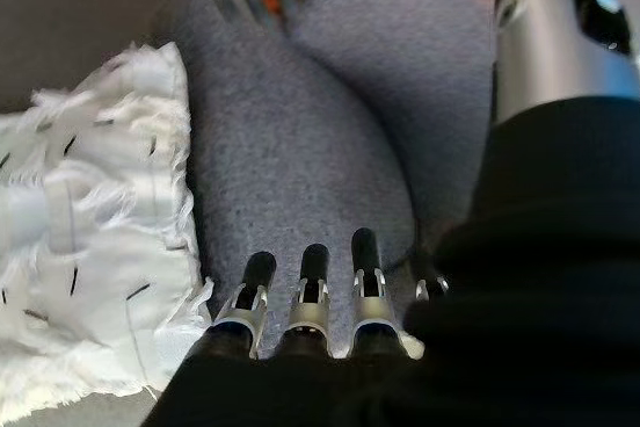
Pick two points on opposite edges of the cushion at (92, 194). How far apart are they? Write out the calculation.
Physical size ~ 36.5 cm
Edges: (92, 72), (92, 392)
Size in pixels = 392 - 72 = 320 px
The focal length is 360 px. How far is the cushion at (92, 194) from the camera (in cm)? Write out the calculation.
Depth = focal length * physical size / size in pixels = 360 * 36.5 / 320 = 41.1 cm
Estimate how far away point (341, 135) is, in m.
0.717
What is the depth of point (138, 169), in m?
0.412
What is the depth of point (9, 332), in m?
0.361
